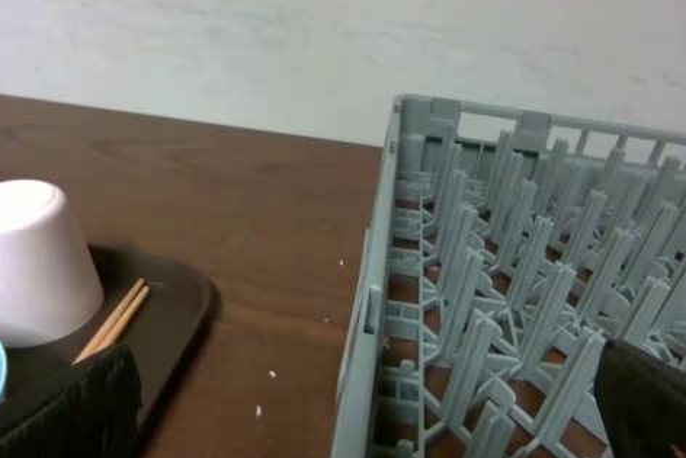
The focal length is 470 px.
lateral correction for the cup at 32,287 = left
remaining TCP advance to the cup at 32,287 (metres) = 0.16
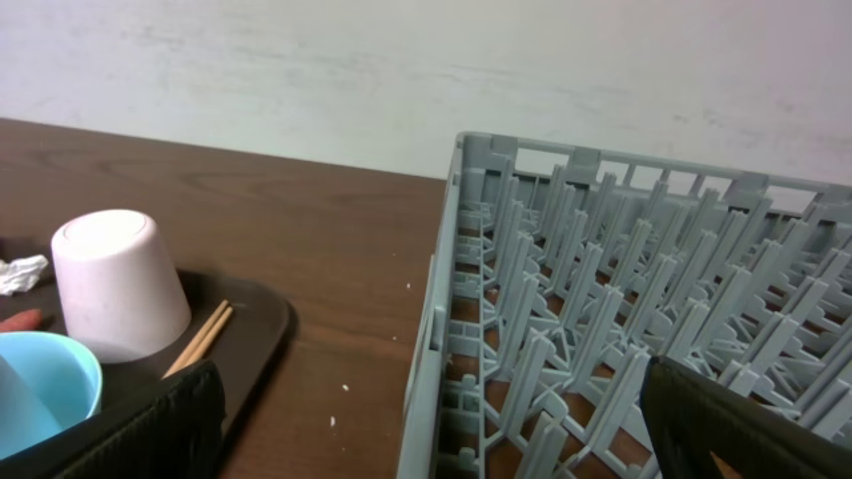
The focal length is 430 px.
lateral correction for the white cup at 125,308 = left
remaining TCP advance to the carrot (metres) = 0.17
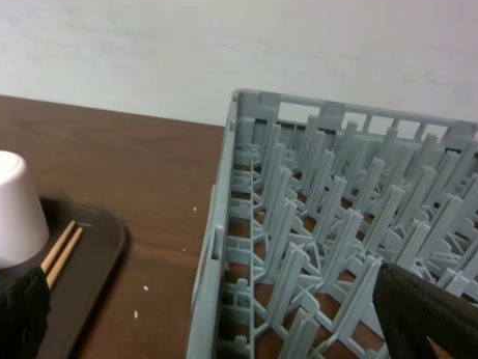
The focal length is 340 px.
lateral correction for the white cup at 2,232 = left
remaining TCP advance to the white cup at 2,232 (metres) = 0.16
